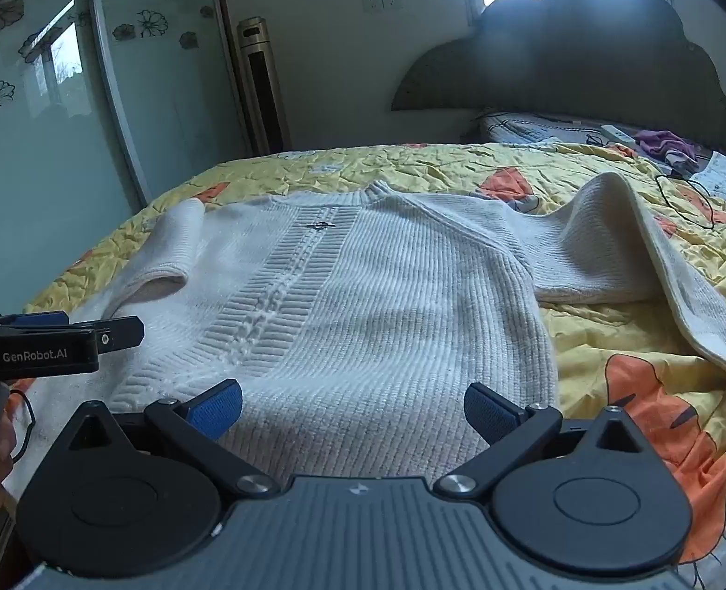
The z-distance from the camera to the point at [442, 95] is 51.8 in.
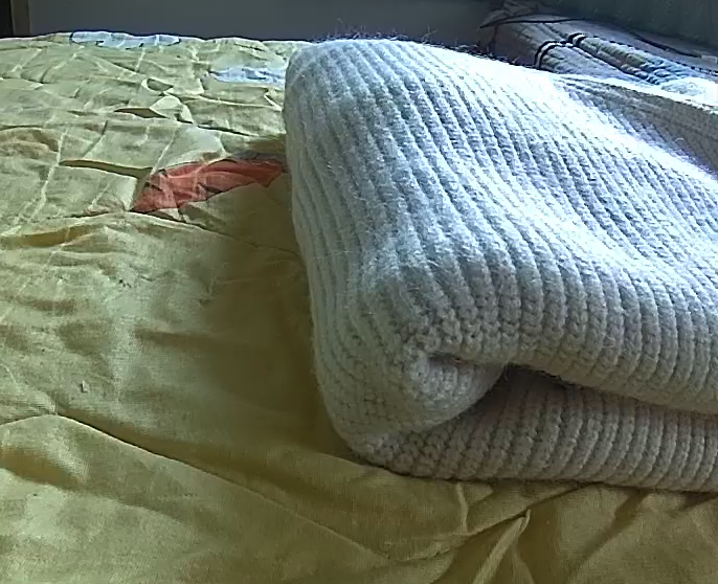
The z-distance from the camera to the point at [243, 20] is 57.0 in.
